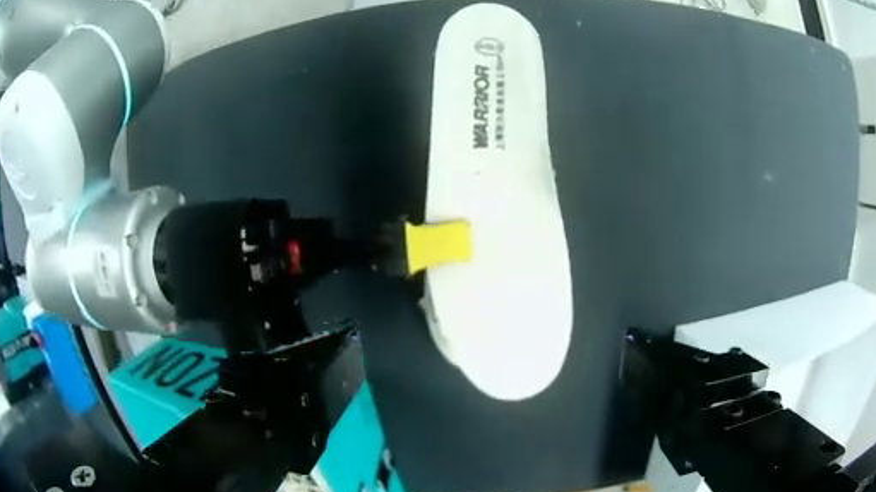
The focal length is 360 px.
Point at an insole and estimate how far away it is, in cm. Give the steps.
Position in the image: (498, 307)
Edge pixels: (427, 201), (558, 201)
Span in the image = 558 − 427 = 131 px
Actual span ≈ 7.4 cm
Distance from the camera = focal length × actual span / span in the image = 360 × 7.4 / 131 = 20.3 cm
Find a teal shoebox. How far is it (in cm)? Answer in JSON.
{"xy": [364, 482], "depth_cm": 31.5}
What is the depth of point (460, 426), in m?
0.408
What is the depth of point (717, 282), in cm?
38.1
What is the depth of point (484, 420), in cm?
40.7
